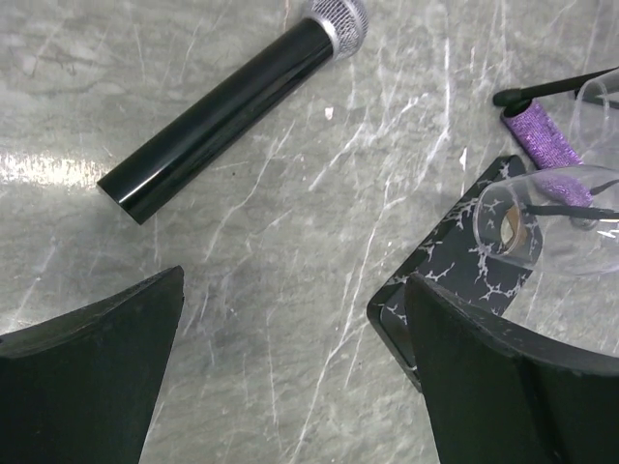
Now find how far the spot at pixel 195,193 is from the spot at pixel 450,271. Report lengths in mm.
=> 259 millimetres
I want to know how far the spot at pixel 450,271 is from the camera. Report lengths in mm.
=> 382 millimetres
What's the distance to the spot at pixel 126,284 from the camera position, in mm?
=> 252 millimetres
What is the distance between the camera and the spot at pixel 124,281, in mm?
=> 252 millimetres
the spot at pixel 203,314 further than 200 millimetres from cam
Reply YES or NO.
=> YES
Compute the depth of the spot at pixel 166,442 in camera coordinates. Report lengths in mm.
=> 273 millimetres
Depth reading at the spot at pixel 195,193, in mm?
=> 271 millimetres
